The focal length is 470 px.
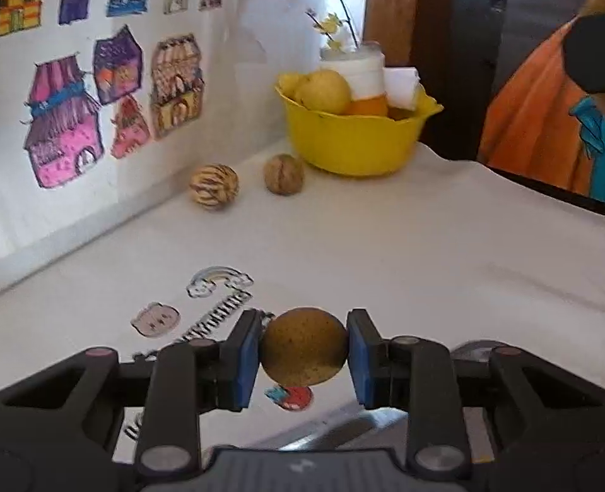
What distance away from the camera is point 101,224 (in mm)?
439

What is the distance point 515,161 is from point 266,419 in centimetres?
75.4

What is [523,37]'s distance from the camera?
2.353 ft

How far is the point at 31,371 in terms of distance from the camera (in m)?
0.299

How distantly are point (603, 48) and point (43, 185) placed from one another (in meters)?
0.404

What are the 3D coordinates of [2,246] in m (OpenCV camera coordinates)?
(-0.246, 0.005, 0.328)

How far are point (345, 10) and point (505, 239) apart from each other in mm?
369

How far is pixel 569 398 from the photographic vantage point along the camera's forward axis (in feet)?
0.253

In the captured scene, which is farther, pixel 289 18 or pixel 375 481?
pixel 289 18

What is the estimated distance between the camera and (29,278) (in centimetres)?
37.8

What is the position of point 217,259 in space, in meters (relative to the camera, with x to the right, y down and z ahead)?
(-0.080, 0.013, 0.437)

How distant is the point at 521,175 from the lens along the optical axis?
853 millimetres

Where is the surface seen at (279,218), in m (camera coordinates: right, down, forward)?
(-0.024, -0.029, 0.505)

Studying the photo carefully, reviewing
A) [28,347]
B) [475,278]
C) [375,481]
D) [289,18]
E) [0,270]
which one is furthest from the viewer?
[289,18]

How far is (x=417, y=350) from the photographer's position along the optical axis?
0.335ft

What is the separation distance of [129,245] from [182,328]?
0.130 metres

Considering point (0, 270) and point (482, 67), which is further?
point (482, 67)

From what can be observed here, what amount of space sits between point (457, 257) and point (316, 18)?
0.394m

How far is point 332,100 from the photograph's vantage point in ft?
1.657

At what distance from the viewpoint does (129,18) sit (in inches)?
14.55

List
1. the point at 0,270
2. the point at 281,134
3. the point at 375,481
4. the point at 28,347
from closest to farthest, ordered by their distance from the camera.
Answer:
1. the point at 375,481
2. the point at 28,347
3. the point at 0,270
4. the point at 281,134

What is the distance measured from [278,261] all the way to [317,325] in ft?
1.006

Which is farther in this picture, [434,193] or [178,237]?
[434,193]
